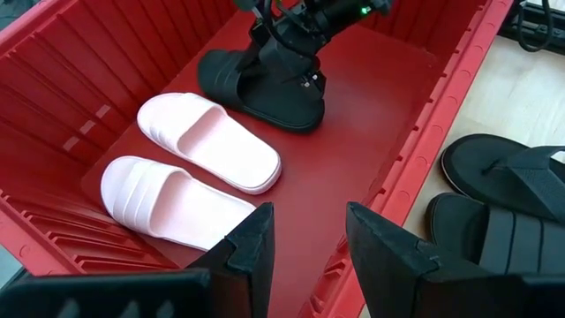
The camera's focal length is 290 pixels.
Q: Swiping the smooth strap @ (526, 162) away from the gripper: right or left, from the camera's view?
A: right
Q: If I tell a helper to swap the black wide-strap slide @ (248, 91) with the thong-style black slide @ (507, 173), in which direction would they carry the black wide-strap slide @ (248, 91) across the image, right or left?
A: right
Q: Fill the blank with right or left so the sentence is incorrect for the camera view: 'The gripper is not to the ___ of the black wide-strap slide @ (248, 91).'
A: right
